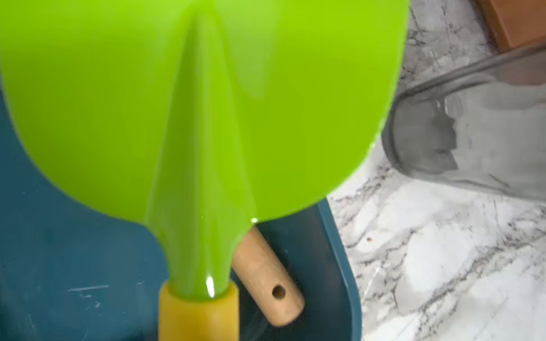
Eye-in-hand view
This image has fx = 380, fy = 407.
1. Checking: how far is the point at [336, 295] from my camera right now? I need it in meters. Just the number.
0.182
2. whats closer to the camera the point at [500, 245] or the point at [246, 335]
point at [246, 335]
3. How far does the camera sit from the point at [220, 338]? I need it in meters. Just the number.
0.079
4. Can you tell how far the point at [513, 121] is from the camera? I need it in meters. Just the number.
0.193
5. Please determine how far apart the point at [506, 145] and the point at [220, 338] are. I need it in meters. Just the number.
0.171
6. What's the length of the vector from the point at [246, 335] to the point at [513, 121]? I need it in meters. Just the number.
0.163
